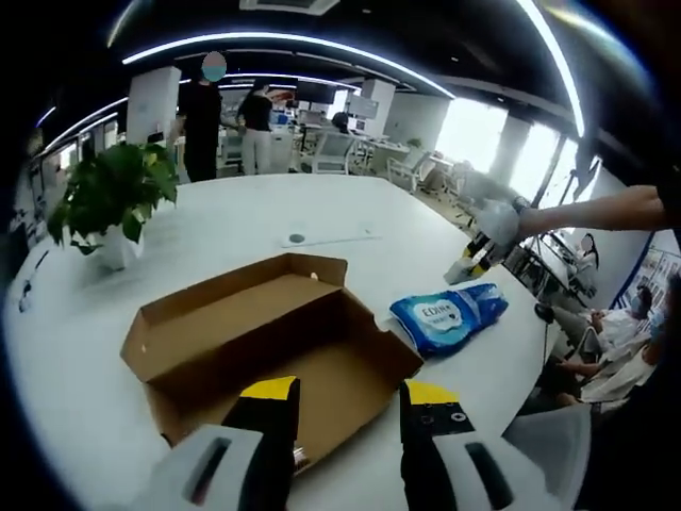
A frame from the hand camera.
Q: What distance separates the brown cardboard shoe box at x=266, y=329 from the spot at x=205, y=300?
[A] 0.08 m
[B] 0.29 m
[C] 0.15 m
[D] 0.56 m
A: [C]
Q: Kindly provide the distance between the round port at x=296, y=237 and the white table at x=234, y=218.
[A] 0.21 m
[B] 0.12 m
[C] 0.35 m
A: [A]
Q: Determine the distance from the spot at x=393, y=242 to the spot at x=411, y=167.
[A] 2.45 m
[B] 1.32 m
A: [A]
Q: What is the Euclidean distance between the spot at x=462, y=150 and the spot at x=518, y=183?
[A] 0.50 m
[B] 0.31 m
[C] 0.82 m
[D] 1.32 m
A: [D]
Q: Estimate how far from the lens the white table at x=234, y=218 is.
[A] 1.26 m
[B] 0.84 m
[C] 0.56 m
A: [C]
